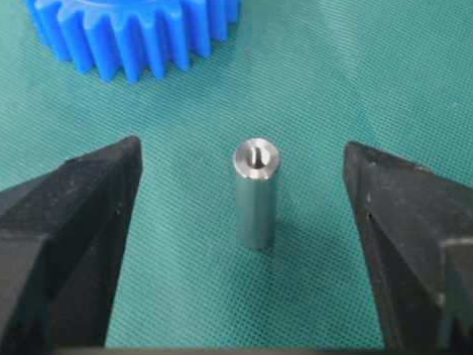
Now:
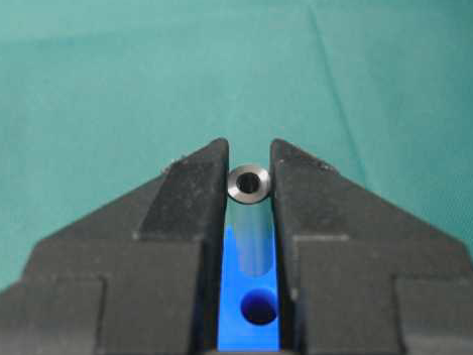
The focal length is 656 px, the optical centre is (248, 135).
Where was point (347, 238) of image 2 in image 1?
on the gripper
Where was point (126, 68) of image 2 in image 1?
out of view
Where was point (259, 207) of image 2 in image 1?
moved
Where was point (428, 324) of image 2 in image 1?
on the gripper
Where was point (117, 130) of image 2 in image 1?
out of view
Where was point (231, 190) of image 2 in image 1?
moved
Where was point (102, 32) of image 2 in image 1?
out of view
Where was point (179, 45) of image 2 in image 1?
out of view
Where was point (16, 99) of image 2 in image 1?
out of view
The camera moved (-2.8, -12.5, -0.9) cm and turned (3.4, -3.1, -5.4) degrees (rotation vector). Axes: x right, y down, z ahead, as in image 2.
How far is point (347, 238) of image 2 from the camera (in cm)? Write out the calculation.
Same point in image 1: it moves with the camera, so can't triangulate
Estimated depth ≈ 9.7 cm
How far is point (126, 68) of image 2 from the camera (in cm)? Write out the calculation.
Same point in image 1: out of view, so can't triangulate
Estimated depth ≈ 34.4 cm
